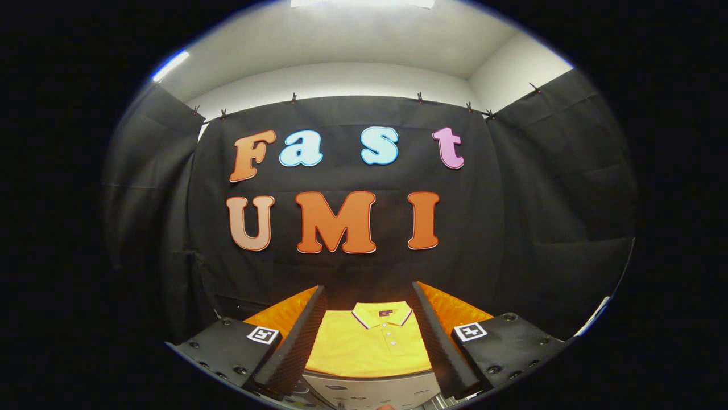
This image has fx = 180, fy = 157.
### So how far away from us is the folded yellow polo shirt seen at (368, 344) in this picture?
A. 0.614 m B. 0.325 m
B. 0.325 m

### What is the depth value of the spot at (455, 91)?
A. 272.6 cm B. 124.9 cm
B. 124.9 cm

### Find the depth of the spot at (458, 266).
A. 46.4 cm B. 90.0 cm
B. 90.0 cm

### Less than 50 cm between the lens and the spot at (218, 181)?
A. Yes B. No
B. No

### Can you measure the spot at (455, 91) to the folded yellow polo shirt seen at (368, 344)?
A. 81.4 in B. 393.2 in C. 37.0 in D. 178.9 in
A. 81.4 in

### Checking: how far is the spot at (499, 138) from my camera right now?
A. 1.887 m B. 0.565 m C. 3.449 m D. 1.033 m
D. 1.033 m

